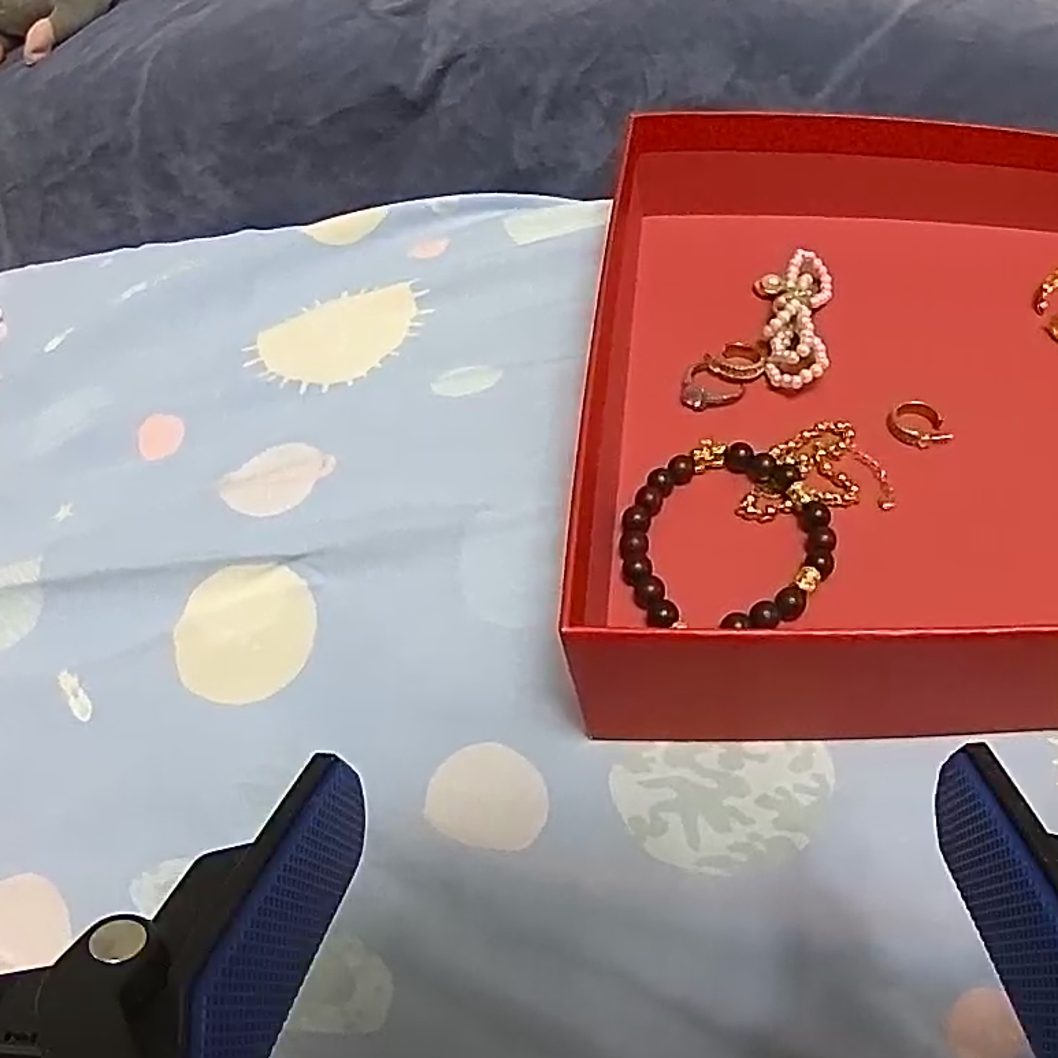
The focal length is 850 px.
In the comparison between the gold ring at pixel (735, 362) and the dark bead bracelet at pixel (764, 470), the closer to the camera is the dark bead bracelet.
